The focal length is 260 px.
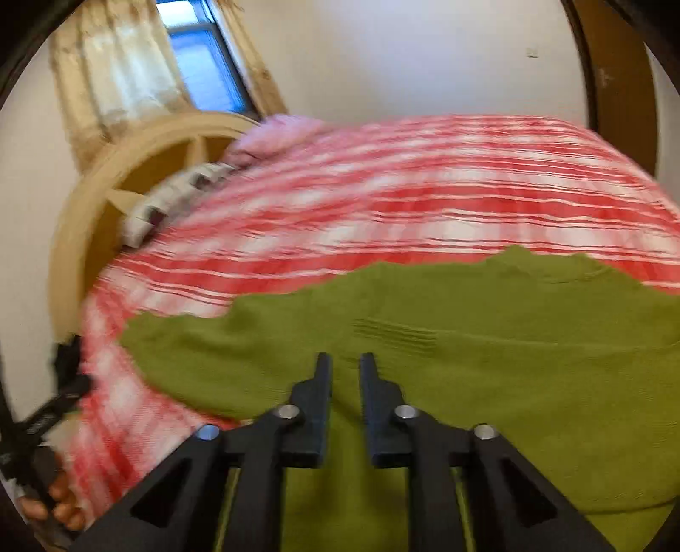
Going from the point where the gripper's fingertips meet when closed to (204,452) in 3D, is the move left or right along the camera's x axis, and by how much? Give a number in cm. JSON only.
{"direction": "left", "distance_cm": 3.7}

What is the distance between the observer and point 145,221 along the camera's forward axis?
0.776 meters

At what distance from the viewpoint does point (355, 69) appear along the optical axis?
1557mm

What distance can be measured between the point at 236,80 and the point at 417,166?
6.266 feet

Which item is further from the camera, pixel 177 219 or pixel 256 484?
pixel 177 219

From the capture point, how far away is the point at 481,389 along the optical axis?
14.8 cm

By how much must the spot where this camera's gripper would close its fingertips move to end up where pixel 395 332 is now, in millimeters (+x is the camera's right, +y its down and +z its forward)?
(43, -3, 76)

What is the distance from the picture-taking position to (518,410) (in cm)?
12.6

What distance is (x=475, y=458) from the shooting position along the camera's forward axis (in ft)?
0.176

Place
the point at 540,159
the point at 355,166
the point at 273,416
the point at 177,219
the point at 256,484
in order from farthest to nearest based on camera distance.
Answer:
the point at 177,219, the point at 355,166, the point at 540,159, the point at 273,416, the point at 256,484

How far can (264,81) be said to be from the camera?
1.435 metres

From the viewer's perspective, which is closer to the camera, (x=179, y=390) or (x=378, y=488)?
(x=378, y=488)

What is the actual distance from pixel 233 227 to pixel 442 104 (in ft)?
6.364

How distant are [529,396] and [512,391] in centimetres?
1.4

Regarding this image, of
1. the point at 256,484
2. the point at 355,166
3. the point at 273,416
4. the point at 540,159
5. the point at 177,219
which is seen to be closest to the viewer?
the point at 256,484

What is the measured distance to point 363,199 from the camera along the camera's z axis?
42.9 centimetres

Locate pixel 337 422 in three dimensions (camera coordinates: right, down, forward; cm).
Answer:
(-0.2, 9.1, 16.4)

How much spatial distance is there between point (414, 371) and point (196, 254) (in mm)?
511

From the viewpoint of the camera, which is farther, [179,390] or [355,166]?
[355,166]

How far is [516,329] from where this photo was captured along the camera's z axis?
16.7 centimetres

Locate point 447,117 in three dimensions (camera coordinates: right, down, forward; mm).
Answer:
(471, -756, 896)

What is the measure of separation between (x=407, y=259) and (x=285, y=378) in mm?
177

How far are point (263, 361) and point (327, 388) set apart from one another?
148 mm

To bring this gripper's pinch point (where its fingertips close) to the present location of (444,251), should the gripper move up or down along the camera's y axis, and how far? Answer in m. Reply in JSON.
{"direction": "up", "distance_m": 0.079}

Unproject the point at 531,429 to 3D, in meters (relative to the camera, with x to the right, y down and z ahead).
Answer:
(0.120, 0.087, 0.114)

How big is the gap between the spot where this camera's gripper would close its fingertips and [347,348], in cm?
7.9

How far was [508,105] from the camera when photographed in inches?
51.31
